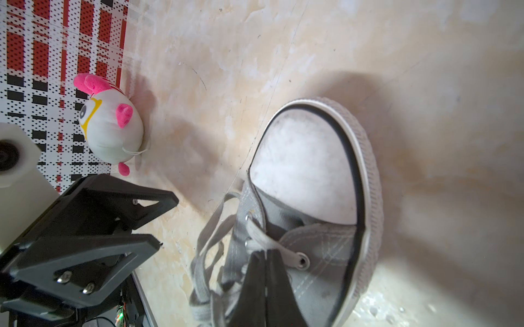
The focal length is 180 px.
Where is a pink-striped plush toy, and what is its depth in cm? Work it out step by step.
Pixel: (110, 120)
Edges: (83, 134), (135, 109)
Apparent size = √((135 - 83)² + (134 - 109)²) = 58 px
Actual size ≈ 9.3 cm
Depth = focal length × actual size / apparent size = 180 × 9.3 / 58 = 28.9 cm
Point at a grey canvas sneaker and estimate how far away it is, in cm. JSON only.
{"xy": [310, 211], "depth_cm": 9.5}
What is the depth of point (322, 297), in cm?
9.4
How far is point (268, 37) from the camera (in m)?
0.16
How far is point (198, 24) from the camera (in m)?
0.24
